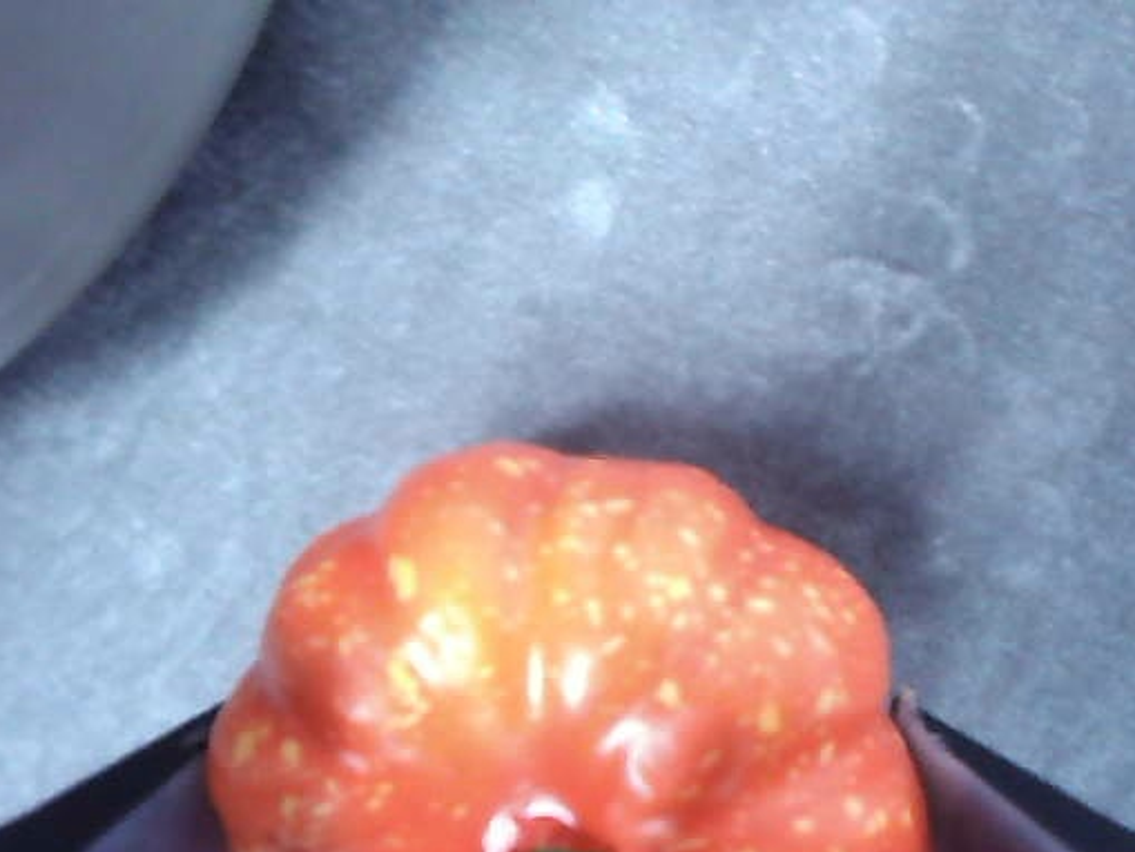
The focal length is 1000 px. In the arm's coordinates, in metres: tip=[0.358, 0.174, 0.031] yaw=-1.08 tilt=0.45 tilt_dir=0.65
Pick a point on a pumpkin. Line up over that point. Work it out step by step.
Pumpkin: pixel (565, 746)
Where the gripper would land: (569, 726)
Gap right in the image ~ 0.002 m
Gap up in the image ~ 0.002 m
Image right, in the arm's axes = (cos(yaw), sin(yaw)) = (cos(-1.08), sin(-1.08)) = (0.471, -0.882)
Image up, in the arm's axes = (-sin(yaw), cos(yaw)) = (0.882, 0.471)
Move = gap right * image right + gap up * image up = 0.002 * (0.471, -0.882) + 0.002 * (0.882, 0.471) = (0.003, -0.001) m
Target = tip + move = (0.358, 0.174) + (0.003, -0.001) = (0.361, 0.173) m
Distance to move = sqrt(0.003**2 + (-0.001)**2) = 0.003 m
Lined up before moving (within 0.02 m)? 0.003 < 0.02, so yes
